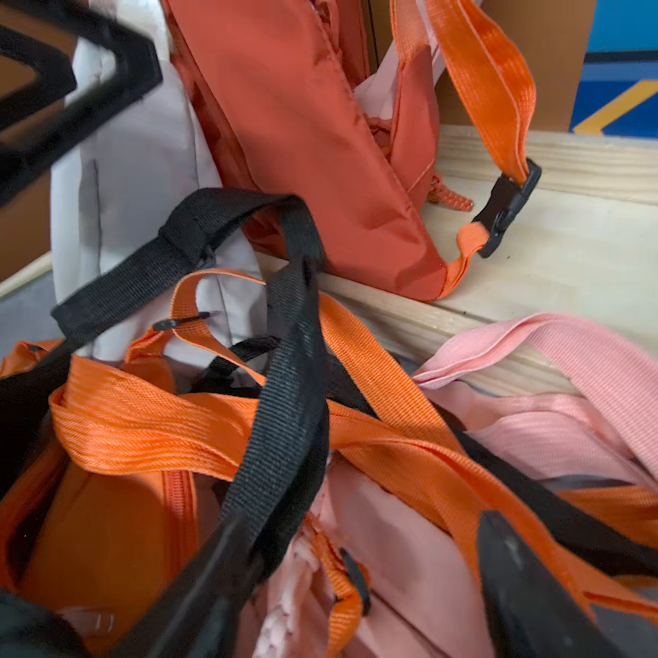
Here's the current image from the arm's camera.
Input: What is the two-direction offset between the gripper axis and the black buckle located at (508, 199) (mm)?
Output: 97 millimetres to the right, 45 millimetres up
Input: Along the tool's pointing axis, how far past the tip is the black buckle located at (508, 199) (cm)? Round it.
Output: 20 centimetres
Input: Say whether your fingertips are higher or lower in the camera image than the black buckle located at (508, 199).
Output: lower
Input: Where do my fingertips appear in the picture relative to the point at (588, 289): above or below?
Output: below
